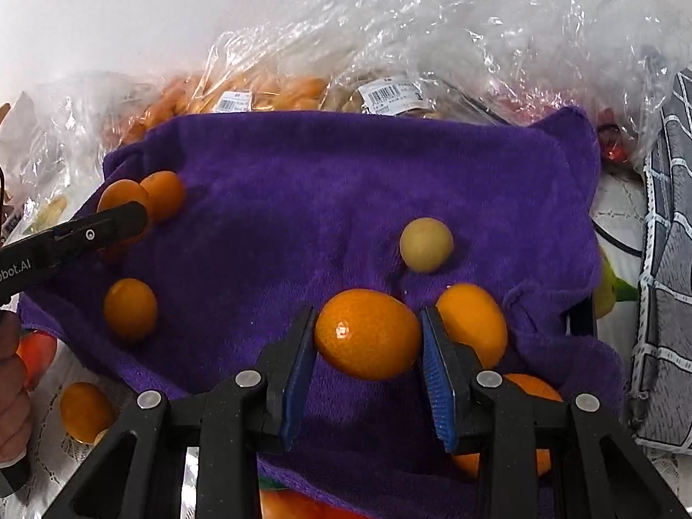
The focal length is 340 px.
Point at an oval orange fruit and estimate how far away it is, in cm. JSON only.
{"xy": [369, 335], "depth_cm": 10.1}
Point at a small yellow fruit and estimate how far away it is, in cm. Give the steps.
Pixel: (426, 244)
Endpoints: (408, 267), (441, 222)
Size in the image = sqrt((441 - 408)^2 + (267 - 222)^2) = 56 px
Actual size ≈ 2.7 cm
Distance from the camera = focal length * actual size / size in the image = 340 * 2.7 / 56 = 16.4 cm
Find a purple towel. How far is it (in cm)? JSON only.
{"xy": [296, 210], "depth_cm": 20.9}
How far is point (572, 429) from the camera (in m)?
0.06
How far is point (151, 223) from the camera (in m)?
0.21
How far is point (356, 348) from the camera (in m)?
0.10
